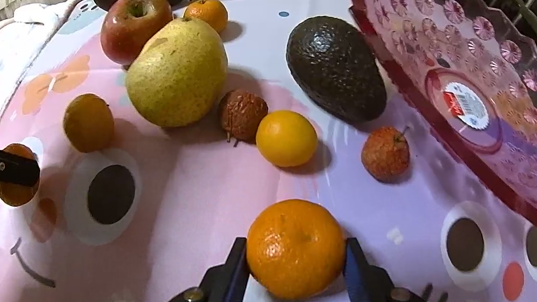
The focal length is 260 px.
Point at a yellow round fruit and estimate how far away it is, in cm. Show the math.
Pixel: (286, 137)
Opposite edges: (256, 138), (317, 138)
Size in the image = 317 - 256 = 61 px
Actual size ≈ 3.5 cm
Depth = focal length · actual size / size in the image = 260 · 3.5 / 61 = 14.9 cm
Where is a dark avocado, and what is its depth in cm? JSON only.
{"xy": [329, 57], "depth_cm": 15.4}
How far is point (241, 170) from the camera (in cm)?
16.3
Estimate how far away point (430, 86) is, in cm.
20.9
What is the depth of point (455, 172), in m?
0.182
